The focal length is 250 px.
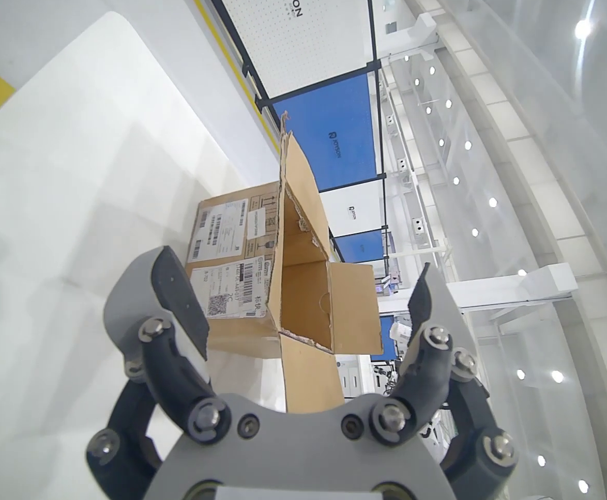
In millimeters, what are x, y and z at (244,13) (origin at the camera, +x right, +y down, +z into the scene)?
(-445, -1766, 1759)

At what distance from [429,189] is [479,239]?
1.785m

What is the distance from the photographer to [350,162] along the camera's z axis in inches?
118.09

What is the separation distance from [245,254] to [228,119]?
5.853 feet

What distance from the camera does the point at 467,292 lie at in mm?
5200

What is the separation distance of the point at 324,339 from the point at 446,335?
0.529m

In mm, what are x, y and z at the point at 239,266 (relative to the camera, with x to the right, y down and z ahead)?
(-87, 23, 339)

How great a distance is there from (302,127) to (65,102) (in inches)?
103.61

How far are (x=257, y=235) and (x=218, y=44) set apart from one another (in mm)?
2115

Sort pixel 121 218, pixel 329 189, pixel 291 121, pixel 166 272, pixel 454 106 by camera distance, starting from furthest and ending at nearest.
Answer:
pixel 454 106 → pixel 329 189 → pixel 291 121 → pixel 121 218 → pixel 166 272

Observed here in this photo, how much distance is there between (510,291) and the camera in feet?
16.143

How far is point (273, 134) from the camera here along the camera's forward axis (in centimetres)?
262.4

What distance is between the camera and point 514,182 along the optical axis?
204.14 inches

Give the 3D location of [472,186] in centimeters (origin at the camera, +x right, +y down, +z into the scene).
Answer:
(406.2, -153.5, 587.0)

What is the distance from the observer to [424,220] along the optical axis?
632.9cm

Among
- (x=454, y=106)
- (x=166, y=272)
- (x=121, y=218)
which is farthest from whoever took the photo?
(x=454, y=106)

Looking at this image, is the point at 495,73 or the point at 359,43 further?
the point at 495,73

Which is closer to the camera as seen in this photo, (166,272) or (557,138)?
(166,272)

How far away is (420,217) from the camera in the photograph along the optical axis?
6416 millimetres

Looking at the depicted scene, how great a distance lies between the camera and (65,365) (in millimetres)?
211

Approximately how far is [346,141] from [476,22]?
225.02 inches

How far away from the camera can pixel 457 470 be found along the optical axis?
0.061 meters

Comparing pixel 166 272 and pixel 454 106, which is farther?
pixel 454 106
